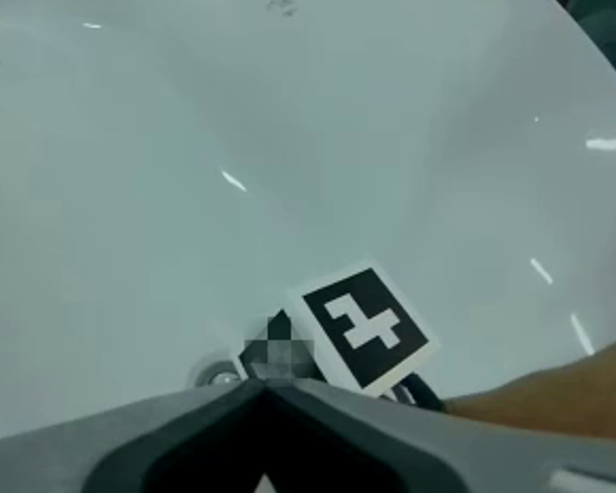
How far off is the spot at pixel <264, 81> from whoever took this picture in centimetres? -> 40.4
What is the distance between the camera and the spot at pixel <103, 260> in centimetres? -> 35.4
How far is the spot at pixel <391, 94> from me, looking through this camera in centimetres? -> 35.0
Estimate the distance that separates the spot at pixel <281, 117> and the spot at pixel <126, 141>. [centimetres] -> 22.6
Could you estimate how far the spot at pixel <432, 41> is from the camera in centimetres? -> 30.6
From this vantage point, how far off is the spot at pixel <328, 345> in centimetres? -> 14.6
